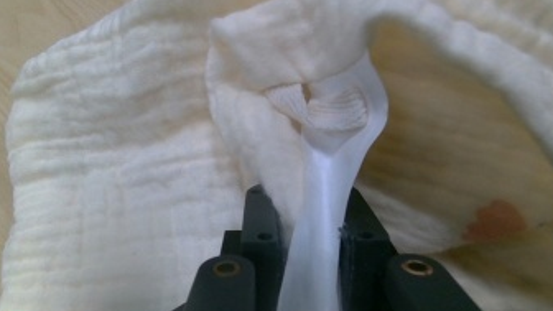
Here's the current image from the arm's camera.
How much length does the orange-brown stain have? Answer: about 1.4 cm
Which one is more in the foreground, the orange-brown stain or the cloth? Answer: the orange-brown stain
how far apart the cloth at [109, 183] and the orange-brown stain at [496, 219] Answer: about 11.5 cm
